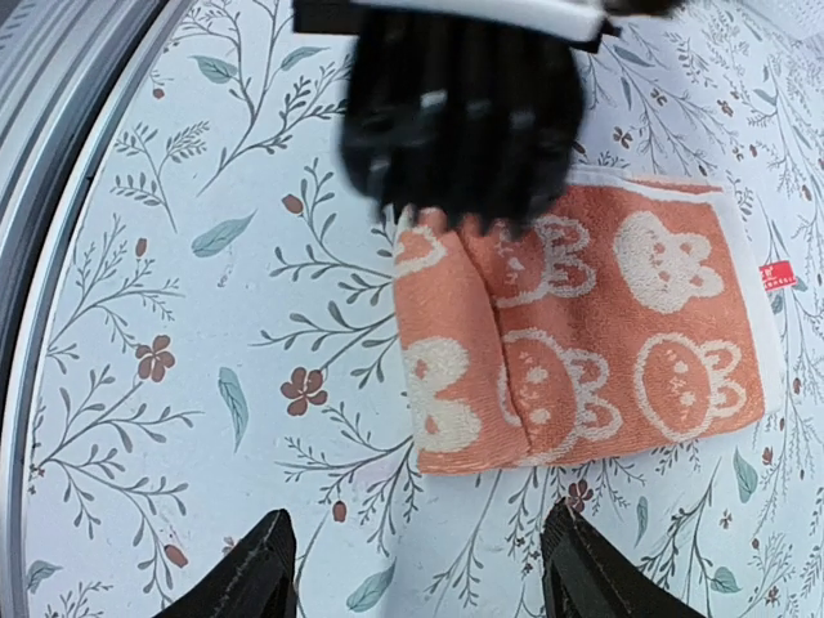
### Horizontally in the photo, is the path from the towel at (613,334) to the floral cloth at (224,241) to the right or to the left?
Left

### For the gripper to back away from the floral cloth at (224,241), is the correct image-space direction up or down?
Down

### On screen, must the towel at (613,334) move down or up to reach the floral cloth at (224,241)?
Up

